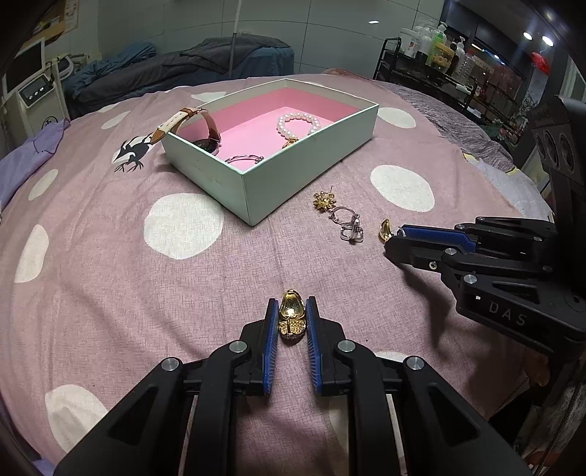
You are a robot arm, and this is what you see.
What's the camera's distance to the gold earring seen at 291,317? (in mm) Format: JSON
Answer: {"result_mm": 118}
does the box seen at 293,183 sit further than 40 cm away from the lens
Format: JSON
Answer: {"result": false}
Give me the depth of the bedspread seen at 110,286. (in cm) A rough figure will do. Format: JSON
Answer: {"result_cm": 12}
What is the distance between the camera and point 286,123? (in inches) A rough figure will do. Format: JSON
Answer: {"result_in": 10}
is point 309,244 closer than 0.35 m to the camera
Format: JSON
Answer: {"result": true}
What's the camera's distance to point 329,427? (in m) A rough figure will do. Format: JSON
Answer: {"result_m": 0.08}
